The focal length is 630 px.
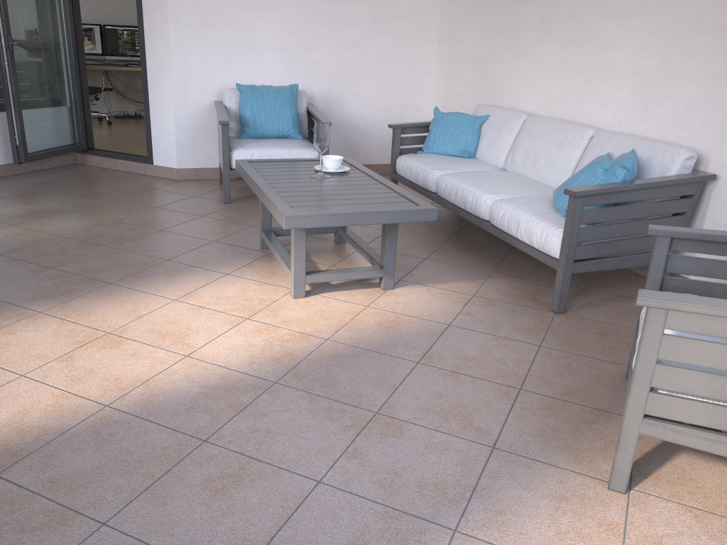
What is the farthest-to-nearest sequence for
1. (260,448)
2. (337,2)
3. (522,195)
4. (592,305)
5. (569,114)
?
(337,2) > (569,114) > (522,195) > (592,305) > (260,448)

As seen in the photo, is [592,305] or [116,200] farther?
[116,200]

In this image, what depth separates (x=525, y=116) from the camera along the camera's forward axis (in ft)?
13.7

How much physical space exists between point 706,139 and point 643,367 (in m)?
1.92

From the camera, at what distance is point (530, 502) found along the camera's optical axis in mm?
1742

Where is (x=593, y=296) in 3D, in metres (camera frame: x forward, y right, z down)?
(3.21, 1.17, 0.12)

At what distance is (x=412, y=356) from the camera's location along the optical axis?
2511 millimetres

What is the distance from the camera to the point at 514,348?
262cm

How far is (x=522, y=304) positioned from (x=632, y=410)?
54.5 inches

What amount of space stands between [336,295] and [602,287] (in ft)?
4.69

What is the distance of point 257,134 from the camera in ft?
15.7

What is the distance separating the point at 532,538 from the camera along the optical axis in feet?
5.29

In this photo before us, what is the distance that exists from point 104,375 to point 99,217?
2140 mm

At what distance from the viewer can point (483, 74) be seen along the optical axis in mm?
4927

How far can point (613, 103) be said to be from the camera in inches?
143

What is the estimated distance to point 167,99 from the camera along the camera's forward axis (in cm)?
502

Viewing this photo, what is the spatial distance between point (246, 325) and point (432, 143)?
2.39m

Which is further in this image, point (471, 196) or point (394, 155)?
point (394, 155)

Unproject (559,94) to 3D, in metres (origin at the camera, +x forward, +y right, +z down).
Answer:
(4.08, 1.27, -1.15)

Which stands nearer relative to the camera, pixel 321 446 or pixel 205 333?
pixel 321 446

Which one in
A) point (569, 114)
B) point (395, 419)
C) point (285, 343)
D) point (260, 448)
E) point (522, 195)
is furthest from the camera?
point (569, 114)

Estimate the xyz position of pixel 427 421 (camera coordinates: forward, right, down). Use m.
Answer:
(2.09, 0.21, 0.50)

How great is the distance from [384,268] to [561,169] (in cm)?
132
